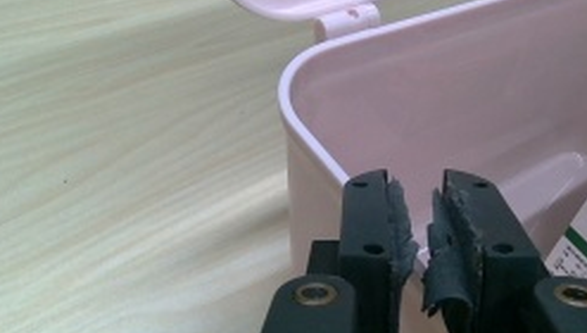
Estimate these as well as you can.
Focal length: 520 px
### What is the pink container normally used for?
It is normally used for storing or carrying things.

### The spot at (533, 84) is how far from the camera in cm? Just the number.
21.9

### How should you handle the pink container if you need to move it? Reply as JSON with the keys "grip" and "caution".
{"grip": "Pinch the rim of one wall gently between the fingers", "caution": "Move it slowly and keep it level so the contents don't spill or shift"}

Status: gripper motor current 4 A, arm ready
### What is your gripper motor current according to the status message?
It is 4 A.

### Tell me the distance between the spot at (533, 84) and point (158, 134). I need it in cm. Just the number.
20.3

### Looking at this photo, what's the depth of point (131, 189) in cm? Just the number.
28.0

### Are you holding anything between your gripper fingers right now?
No, there is nothing between my gripper fingers.

